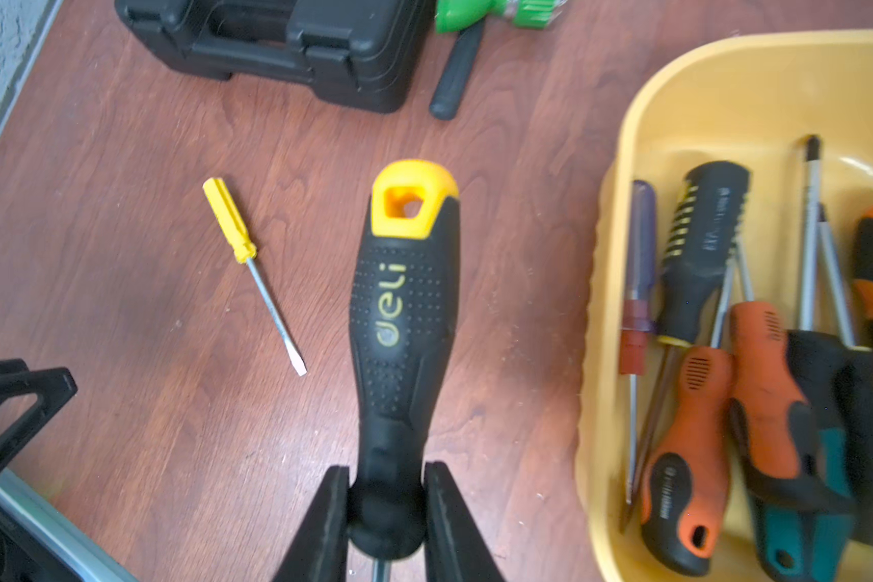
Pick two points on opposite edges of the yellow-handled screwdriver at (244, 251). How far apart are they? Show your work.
True span ≈ 16.1 cm
Edges: (210, 178), (303, 374)
Span in pixels = √((303 − 210)² + (374 − 178)²) = 217 px
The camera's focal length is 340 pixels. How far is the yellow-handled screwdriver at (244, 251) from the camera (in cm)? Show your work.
Distance from the camera = focal length × true span ÷ span in pixels = 340 × 16.1 ÷ 217 = 25.2 cm
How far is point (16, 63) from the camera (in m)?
0.435
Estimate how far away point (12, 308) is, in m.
0.317
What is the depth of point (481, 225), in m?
0.233
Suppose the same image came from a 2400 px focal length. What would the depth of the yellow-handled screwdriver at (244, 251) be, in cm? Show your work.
Distance from the camera = focal length × true span ÷ span in pixels = 2400 × 16.1 ÷ 217 = 178.1 cm
